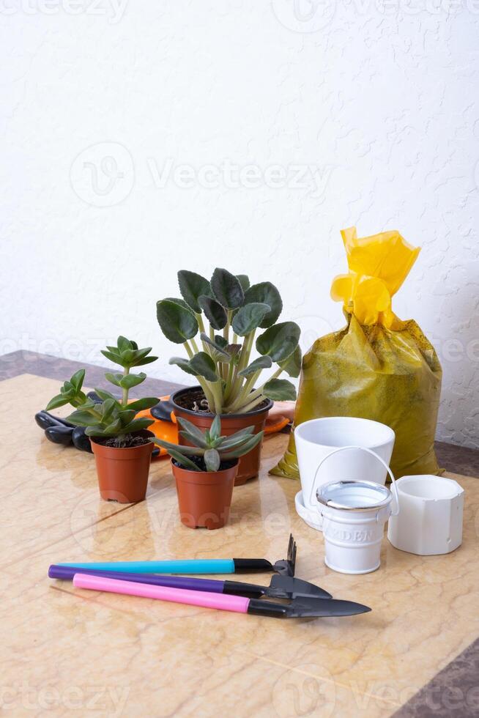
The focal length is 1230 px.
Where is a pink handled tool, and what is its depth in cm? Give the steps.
Location: (223, 599)
Endpoints: (73, 582), (368, 610)
Span in pixels = √((368 - 73)² + (610 - 582)²) = 296 px
True span ≈ 21.8 cm
Distance = focal length × true span / span in pixels = 1230 × 21.8 / 296 = 90.6 cm
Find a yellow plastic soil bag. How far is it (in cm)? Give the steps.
Location: (374, 359)
Endpoints: (365, 478), (370, 238)
Span in pixels = √((370 - 365)² + (478 - 238)²) = 240 px
True span ≈ 22.0 cm
Distance = focal length × true span / span in pixels = 1230 × 22.0 / 240 = 112.8 cm
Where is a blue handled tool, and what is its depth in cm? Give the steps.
Location: (201, 565)
Endpoints: (58, 565), (294, 563)
Span in pixels = √((294 - 58)² + (565 - 563)²) = 236 px
True span ≈ 18.2 cm
Distance = focal length × true span / span in pixels = 1230 × 18.2 / 236 = 94.9 cm
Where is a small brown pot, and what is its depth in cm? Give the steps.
Location: (228, 430)
Endpoints: (173, 393), (260, 453)
Span in pixels = √((260 - 173)² + (453 - 393)²) = 106 px
True span ≈ 9.6 cm
Distance = focal length × true span / span in pixels = 1230 × 9.6 / 106 = 111.4 cm
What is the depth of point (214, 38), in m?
1.414
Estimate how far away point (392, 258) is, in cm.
111.3
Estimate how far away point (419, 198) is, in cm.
126.6
